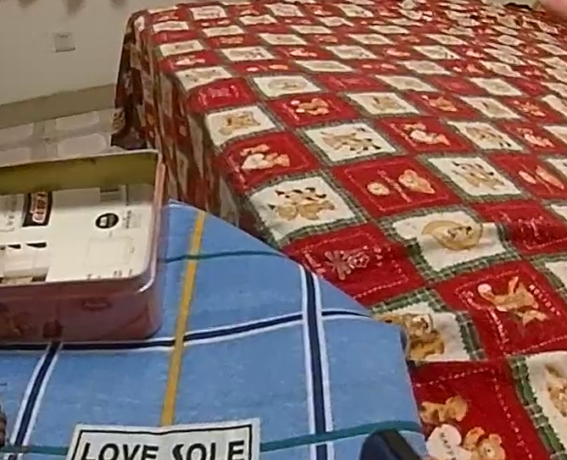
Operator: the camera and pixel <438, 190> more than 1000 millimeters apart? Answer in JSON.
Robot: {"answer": false}
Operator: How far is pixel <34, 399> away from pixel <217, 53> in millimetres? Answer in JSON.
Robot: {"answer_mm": 724}
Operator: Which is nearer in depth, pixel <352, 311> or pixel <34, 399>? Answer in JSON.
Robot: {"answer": "pixel <34, 399>"}
